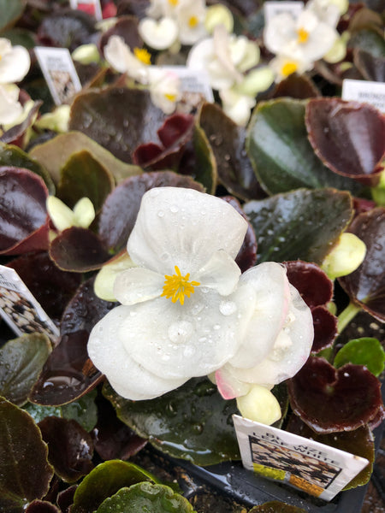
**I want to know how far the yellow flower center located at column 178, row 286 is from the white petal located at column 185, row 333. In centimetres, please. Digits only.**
0.9

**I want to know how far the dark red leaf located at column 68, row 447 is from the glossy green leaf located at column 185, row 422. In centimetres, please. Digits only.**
2.7

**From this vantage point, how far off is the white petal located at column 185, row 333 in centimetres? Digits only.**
14.6

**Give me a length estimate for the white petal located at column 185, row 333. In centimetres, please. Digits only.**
2.4

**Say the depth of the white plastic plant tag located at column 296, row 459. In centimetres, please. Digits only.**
15.8

